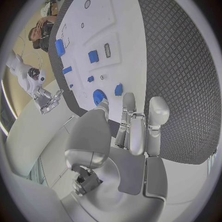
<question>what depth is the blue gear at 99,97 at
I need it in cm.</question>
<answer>approx. 19.8 centimeters</answer>
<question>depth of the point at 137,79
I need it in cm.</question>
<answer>approx. 12.1 centimeters</answer>
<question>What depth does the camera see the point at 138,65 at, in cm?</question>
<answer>approx. 10.5 centimeters</answer>
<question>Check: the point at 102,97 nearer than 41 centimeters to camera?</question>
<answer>yes</answer>
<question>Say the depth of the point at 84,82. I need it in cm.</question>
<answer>approx. 22.0 centimeters</answer>
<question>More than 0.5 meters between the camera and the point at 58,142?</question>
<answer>yes</answer>
